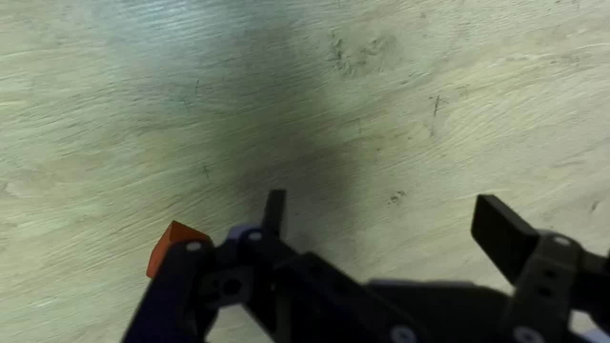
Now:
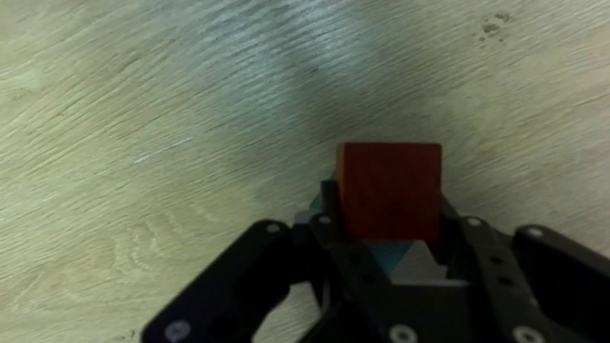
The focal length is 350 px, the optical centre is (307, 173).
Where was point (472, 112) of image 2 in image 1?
[376, 238]
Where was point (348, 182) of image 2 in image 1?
moved
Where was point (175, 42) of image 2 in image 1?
[210, 191]
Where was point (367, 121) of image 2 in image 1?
[321, 241]
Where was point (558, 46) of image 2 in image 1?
[423, 209]
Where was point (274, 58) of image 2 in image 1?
hidden
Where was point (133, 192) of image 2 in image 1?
hidden
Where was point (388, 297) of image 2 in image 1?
on the gripper
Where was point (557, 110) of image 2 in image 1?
[416, 238]
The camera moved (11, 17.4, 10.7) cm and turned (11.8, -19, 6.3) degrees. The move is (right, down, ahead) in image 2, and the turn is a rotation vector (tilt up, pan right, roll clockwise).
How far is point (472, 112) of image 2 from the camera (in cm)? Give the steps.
In image 1: (376, 238)
Lens distortion: small
With the camera's turn undone = (376, 238) rotated by (-11.8, 19, -6.3) degrees = (534, 316)
Parallax in y = 316 - 112 = 204 px
Pixels from centre = 316 - 173 = 143 px
Depth = (focal length * move down - pixels from centre * move ahead) / parallax = (350 * 17.4 - 143 * 10.7) / 204 = (6090 - 1530.1) / 204 = 4559.9 / 204 = 22.4 cm
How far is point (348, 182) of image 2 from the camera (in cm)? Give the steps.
In image 1: it moved, so can't triangulate
Estimated depth: about 14.2 cm
